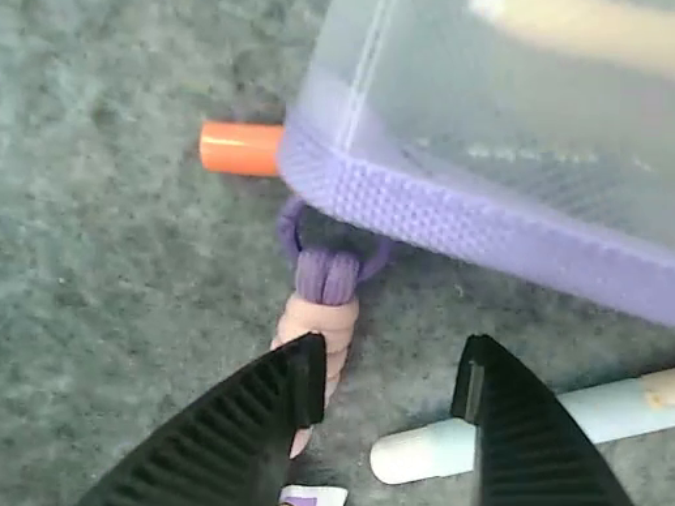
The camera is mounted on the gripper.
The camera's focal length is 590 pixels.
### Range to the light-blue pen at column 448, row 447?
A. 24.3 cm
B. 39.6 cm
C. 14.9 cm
C

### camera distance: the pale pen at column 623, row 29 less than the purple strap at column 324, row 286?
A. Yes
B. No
A

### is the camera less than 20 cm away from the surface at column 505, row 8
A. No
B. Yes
B

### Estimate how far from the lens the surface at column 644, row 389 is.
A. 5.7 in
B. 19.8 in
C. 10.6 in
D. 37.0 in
A

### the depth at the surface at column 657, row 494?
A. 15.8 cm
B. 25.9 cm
A

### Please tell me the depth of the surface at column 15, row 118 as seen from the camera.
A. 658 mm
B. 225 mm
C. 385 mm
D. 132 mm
D

